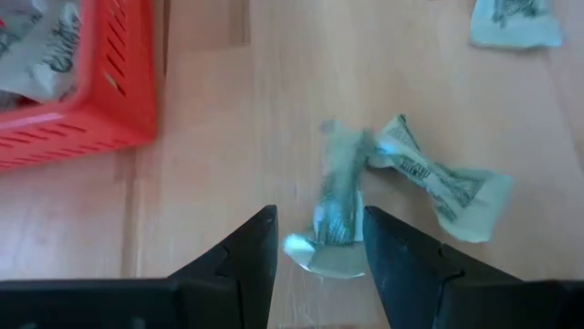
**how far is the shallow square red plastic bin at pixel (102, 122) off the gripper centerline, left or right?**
The sideways correction needed to align the end effector with the shallow square red plastic bin at pixel (102, 122) is 2.8 inches to the left.

